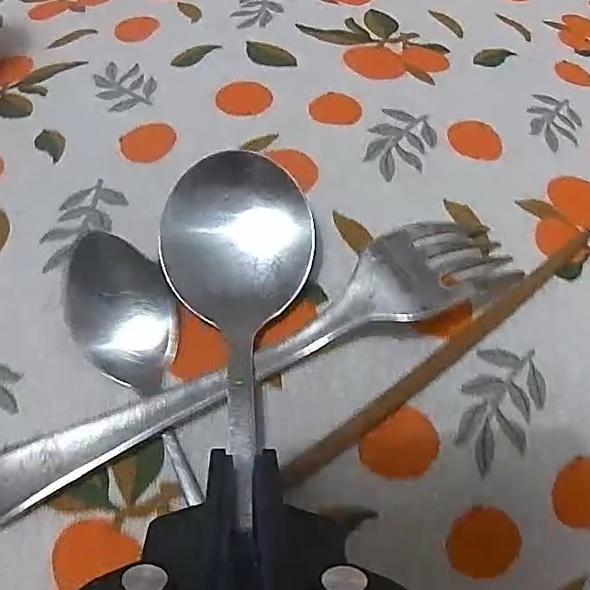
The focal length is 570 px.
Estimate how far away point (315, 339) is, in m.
0.151
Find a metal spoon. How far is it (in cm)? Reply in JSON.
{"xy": [119, 309], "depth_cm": 15.8}
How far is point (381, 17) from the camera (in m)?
0.224
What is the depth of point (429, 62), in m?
0.207
